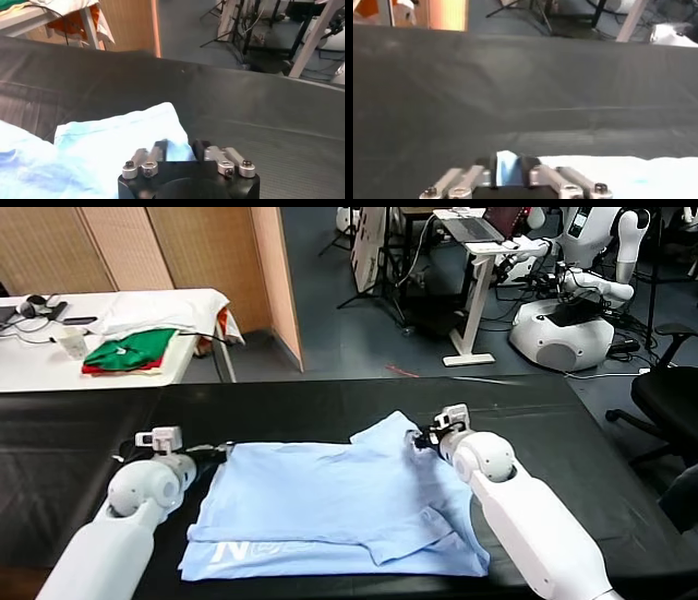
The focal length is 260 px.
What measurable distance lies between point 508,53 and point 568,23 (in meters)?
2.15

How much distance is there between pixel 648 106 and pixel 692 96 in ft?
0.27

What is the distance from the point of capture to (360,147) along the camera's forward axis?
0.681 feet

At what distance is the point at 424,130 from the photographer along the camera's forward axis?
0.772ft

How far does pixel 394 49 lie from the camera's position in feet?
1.03

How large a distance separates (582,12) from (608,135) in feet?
8.55

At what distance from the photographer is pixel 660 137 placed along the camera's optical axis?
298mm

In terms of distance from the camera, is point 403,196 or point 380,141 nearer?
point 403,196

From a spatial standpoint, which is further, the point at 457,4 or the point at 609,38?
the point at 609,38

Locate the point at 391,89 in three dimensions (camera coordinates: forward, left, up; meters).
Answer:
(0.263, 0.145, 0.011)

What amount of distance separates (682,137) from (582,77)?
13.1 centimetres

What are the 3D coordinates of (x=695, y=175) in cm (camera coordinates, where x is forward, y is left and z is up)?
(26.5, -16.3, -7.3)

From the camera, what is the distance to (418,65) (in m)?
0.30

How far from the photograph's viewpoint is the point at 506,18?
7.355 ft

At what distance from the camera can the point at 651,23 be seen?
8.992 ft

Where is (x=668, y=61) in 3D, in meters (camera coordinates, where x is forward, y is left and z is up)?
(0.432, -0.225, 0.061)

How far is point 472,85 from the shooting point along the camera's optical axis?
0.30 m

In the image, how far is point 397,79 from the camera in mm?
276

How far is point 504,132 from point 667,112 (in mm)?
210

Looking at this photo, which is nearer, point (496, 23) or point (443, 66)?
point (443, 66)

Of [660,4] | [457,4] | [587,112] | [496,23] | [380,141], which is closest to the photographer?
[380,141]

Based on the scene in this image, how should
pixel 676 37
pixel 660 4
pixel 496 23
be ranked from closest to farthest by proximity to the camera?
pixel 676 37, pixel 496 23, pixel 660 4

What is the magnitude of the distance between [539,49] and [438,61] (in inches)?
5.80
